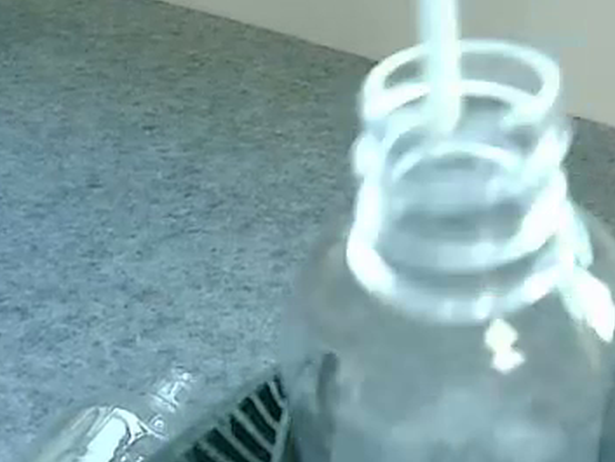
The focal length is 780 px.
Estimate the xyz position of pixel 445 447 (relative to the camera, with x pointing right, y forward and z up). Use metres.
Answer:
(0.016, 0.090, -0.025)

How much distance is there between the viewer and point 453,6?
0.47 m

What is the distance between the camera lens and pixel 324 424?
100 mm

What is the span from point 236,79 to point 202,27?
3.64 inches

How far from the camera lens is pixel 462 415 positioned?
3.48 inches

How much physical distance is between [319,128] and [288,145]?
0.03 m

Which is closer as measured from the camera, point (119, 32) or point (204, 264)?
point (204, 264)

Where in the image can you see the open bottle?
(462, 372)

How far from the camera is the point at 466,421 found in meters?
0.09

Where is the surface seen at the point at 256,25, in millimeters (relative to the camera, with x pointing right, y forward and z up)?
(-36, 575, 149)

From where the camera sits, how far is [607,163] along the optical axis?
1.336 feet

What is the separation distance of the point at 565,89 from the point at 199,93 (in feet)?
0.72

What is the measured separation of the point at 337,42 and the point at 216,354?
1.001 feet

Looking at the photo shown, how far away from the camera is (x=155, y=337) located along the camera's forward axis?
0.30 metres

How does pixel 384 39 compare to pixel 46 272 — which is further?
pixel 384 39

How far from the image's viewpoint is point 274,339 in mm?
299

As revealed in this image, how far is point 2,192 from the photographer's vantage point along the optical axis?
1.277 ft

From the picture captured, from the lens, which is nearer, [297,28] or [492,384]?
[492,384]
